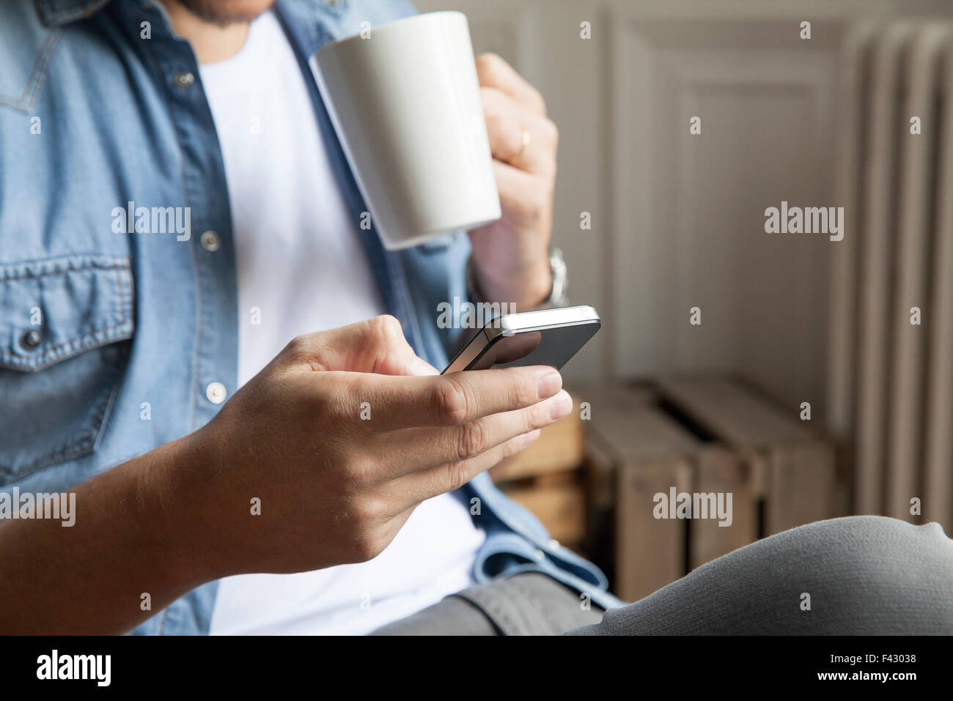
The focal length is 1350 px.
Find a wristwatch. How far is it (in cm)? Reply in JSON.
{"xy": [553, 291], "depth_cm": 86.6}
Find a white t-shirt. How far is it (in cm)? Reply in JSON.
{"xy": [295, 302], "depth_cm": 76.0}
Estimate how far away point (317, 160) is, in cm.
79.6
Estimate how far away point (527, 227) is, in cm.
78.9
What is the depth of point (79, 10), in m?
0.741
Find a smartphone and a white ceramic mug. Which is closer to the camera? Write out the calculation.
Smartphone: at (528, 339), depth ~ 57.3 cm
White ceramic mug: at (412, 126), depth ~ 67.4 cm
Comparison: 57.3 < 67.4
Closer to the camera: smartphone
